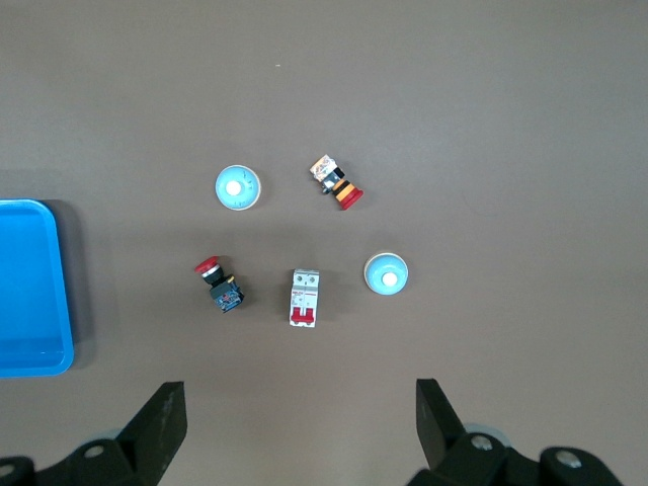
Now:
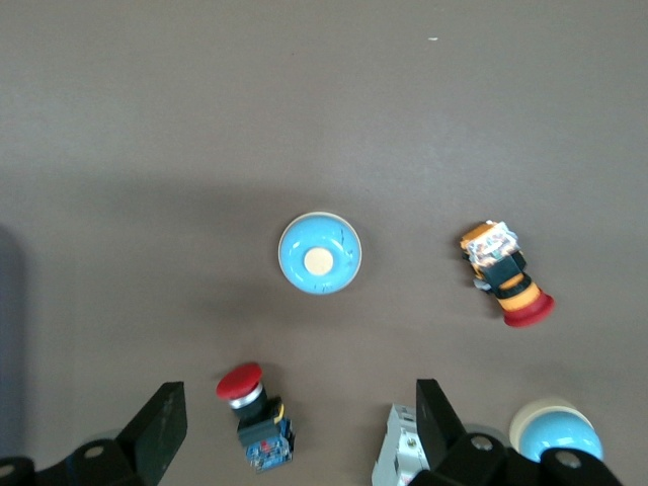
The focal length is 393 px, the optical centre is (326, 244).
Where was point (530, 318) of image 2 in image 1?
[349, 201]
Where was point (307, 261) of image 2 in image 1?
[227, 189]
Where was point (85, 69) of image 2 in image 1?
[97, 109]
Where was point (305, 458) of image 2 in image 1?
[252, 308]
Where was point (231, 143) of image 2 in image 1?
[181, 136]
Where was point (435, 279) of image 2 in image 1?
[304, 193]
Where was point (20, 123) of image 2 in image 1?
[66, 143]
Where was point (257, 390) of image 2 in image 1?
[216, 266]
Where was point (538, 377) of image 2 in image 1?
[372, 240]
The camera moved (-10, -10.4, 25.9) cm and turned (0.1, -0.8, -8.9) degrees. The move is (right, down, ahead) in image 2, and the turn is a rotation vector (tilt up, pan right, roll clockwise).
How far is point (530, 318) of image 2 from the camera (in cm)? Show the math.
In image 1: (349, 201)
Lens distortion: small
Without the rotation = (349, 201) rotated by (-0.1, 0.8, 8.9) degrees = (361, 206)
Parallax in x = 361 - 530 = -169 px
Pixels from centre = 361 - 326 = 35 px
Depth = (focal length * move right - pixels from centre * move ahead) / parallax = (393 * (-10) - 35 * 25.9) / (-169) = (-3930 - 906.5) / (-169) = -4836.5 / (-169) = 28.6 cm
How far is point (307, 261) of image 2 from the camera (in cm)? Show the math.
In image 1: (227, 189)
Lens distortion: small
Without the rotation = (227, 189) rotated by (-0.1, 0.8, 8.9) degrees = (242, 176)
Parallax in y = 176 - 261 = -85 px
Pixels from centre = 176 - 244 = -68 px
Depth = (focal length * move down - pixels from centre * move ahead) / parallax = (393 * (-10.4) - (-68) * 25.9) / (-85) = (-4087.2 - (-1761.2)) / (-85) = -2326 / (-85) = 27.4 cm
